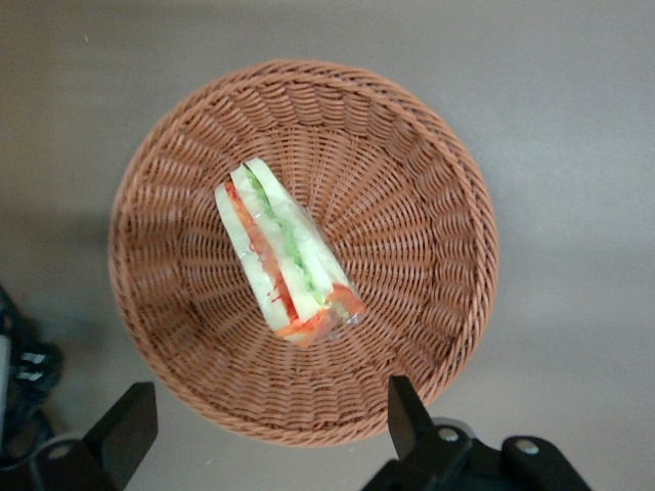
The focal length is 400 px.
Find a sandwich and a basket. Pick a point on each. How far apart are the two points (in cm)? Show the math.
Sandwich: at (288, 255), depth ≈ 24.5 cm
Basket: at (410, 235), depth ≈ 33.0 cm
Offset across the image ≈ 9.4 cm
Depth offset = 33.0 - 24.5 = 8.5 cm
Distance = √(offset across the image² + depth offset²) = √(9.4² + 8.5²) = 12.7 cm
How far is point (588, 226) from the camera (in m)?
0.34
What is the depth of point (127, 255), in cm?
30.5
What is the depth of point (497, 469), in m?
0.10
